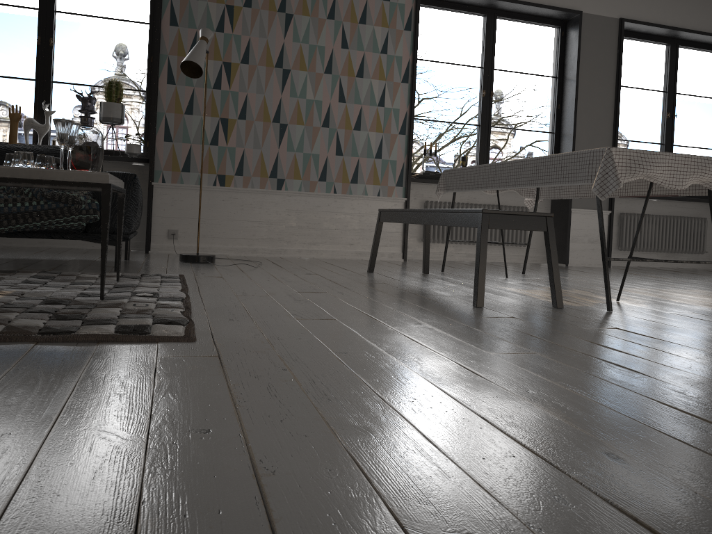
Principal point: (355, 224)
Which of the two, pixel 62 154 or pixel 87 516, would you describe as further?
pixel 62 154

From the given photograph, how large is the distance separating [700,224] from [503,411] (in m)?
6.87

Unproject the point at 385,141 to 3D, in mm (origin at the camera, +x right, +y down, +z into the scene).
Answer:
(277, -783, 5773)

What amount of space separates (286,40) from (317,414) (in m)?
4.78

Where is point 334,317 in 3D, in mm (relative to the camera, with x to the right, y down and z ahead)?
(-82, 356, 2368)

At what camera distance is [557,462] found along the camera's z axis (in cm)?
101

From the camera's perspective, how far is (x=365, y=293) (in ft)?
10.4

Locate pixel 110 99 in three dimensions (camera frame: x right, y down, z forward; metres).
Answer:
(-2.02, -1.04, 5.07)

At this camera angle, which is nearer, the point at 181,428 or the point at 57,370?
the point at 181,428

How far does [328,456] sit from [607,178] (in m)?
2.35

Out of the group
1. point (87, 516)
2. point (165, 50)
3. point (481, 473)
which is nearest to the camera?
point (87, 516)

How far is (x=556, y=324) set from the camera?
2.46 metres

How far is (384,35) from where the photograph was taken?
5745 millimetres

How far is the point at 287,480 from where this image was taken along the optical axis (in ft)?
2.89

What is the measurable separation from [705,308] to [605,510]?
113 inches

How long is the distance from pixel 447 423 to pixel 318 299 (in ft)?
5.56

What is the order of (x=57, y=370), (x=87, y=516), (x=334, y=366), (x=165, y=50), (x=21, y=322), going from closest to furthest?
(x=87, y=516) → (x=57, y=370) → (x=334, y=366) → (x=21, y=322) → (x=165, y=50)

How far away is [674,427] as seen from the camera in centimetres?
123

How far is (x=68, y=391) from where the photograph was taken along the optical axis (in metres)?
1.25

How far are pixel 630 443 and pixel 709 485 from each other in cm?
18

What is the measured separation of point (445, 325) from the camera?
2.29 metres

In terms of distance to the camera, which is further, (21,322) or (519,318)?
(519,318)

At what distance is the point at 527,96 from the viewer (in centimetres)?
4114
